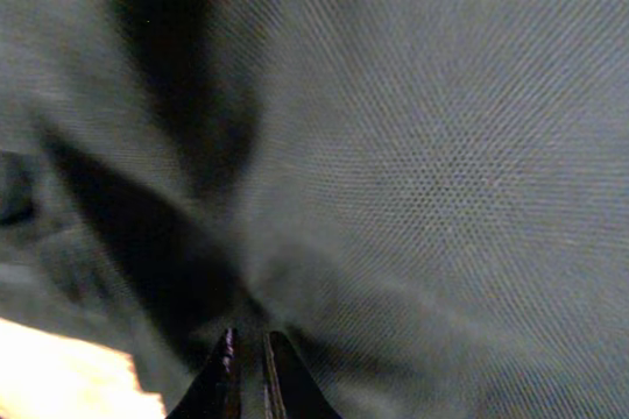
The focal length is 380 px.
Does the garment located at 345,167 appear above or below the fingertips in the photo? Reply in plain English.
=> In the photo, the garment located at 345,167 is above the fingertips.
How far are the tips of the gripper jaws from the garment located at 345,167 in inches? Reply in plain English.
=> Close to 2.0 inches.
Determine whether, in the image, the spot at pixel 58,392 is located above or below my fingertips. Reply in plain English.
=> In the image, the spot at pixel 58,392 is below the fingertips.
